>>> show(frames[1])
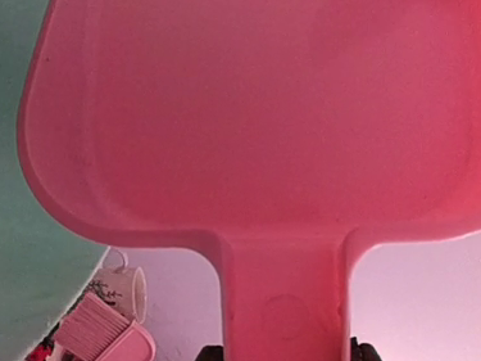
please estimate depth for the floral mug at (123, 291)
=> 66.7 centimetres
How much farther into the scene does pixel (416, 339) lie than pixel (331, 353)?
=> 94.6 centimetres
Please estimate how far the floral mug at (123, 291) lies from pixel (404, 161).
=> 61.5 centimetres
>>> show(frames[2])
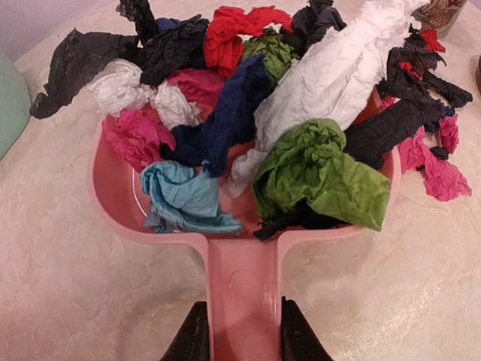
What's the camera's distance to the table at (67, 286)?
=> 18.6 centimetres
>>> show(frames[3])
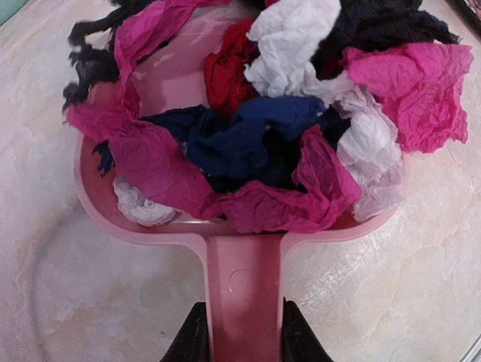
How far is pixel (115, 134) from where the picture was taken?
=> 9.0 centimetres
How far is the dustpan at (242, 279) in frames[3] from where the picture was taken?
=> 7.9 centimetres
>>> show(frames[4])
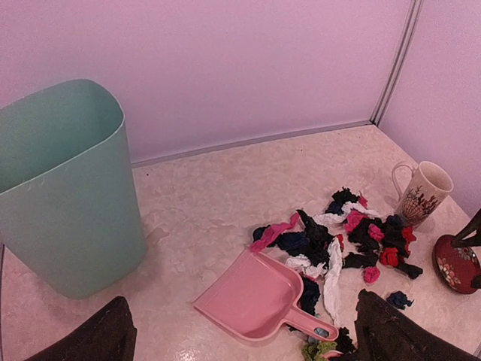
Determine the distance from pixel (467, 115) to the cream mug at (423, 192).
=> 38.7 centimetres
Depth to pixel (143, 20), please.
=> 39.5 centimetres
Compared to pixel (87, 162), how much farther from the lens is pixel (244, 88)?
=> 38.4 centimetres
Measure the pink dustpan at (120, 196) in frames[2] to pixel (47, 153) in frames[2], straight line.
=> 20.9 centimetres
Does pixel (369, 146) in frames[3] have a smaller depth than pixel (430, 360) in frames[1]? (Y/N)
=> Y
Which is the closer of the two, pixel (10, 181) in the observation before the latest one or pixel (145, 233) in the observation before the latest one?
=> pixel (145, 233) in the observation before the latest one
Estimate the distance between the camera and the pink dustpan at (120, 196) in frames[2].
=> 12.0 centimetres
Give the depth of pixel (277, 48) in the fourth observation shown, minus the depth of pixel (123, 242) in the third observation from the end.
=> 35.7 centimetres
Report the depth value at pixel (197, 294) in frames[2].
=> 17.8 centimetres
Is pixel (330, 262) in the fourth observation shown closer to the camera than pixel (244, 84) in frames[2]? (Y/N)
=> N
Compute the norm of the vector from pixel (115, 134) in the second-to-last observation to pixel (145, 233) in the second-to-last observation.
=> 3.8 centimetres
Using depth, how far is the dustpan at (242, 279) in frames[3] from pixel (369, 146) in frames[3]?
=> 6.1 centimetres
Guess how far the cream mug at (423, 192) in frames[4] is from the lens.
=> 44.8 centimetres
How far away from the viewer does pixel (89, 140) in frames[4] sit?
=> 38.3 centimetres
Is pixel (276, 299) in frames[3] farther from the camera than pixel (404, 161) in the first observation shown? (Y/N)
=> N
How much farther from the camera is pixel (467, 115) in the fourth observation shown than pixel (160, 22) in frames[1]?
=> 42.9 centimetres
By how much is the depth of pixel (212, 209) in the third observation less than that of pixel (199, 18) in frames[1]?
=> 4.5 centimetres
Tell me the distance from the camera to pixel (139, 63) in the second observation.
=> 11.3 centimetres
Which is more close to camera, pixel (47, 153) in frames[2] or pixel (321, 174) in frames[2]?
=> pixel (321, 174) in frames[2]
